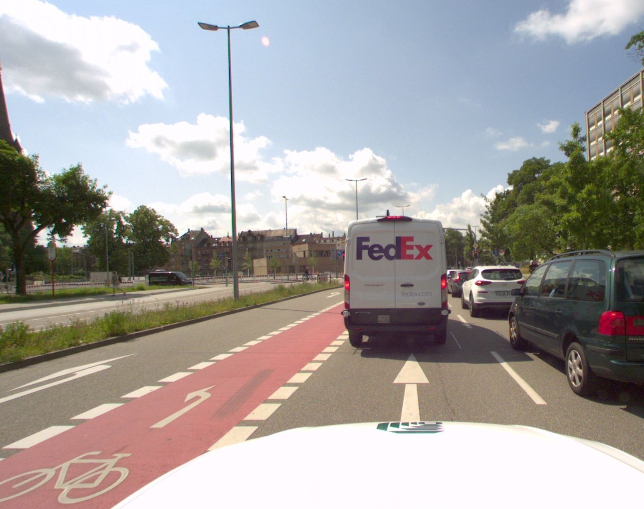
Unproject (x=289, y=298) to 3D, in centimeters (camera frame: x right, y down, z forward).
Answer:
(-151, 233, 2193)

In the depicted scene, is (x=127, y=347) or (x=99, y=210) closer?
(x=127, y=347)

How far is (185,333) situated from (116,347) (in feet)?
6.26

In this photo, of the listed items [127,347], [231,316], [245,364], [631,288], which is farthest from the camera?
[231,316]

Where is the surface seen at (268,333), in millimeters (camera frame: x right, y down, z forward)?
(-1216, 1951, 10402)

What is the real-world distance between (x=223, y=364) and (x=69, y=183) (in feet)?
105

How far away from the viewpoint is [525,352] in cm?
660

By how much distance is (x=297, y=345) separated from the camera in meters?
8.52

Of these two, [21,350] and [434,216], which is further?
[21,350]

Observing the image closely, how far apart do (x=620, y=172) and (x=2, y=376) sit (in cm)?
2429

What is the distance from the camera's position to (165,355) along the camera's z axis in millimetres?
8172

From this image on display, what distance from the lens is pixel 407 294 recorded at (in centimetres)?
717

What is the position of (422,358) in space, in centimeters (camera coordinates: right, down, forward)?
(179, 181, 680)

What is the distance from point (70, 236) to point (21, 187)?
169 inches

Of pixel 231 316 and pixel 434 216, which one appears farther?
pixel 231 316

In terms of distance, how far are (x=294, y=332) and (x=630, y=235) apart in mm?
21025

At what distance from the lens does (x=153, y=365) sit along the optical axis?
23.9 feet

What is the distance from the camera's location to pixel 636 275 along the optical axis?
5355mm

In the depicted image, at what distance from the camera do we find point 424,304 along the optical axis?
23.3 ft

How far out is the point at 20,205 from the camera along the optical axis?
33661mm

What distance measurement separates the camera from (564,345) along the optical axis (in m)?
4.73

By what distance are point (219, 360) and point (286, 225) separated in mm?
55641

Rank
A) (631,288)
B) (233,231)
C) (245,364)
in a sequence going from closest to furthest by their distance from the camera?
(631,288), (245,364), (233,231)
